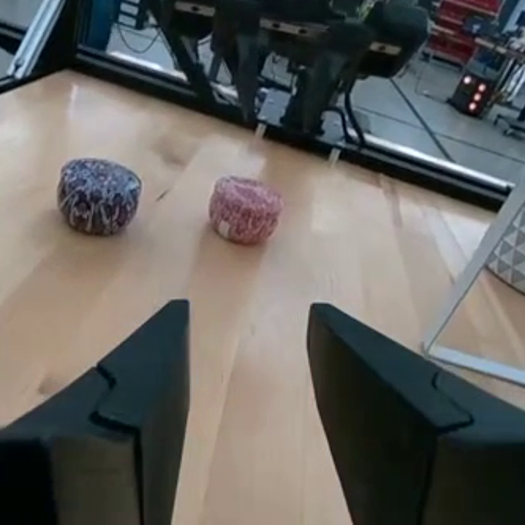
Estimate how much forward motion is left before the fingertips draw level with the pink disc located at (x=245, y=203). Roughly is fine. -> The pink disc located at (x=245, y=203): 0.31m.
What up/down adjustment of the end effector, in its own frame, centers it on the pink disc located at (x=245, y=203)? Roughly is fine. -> Move 0.07m down.
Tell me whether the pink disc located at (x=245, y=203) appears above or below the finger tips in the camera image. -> The pink disc located at (x=245, y=203) appears above the finger tips in the camera image.
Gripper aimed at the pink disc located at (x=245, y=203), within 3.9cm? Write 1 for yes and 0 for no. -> 0
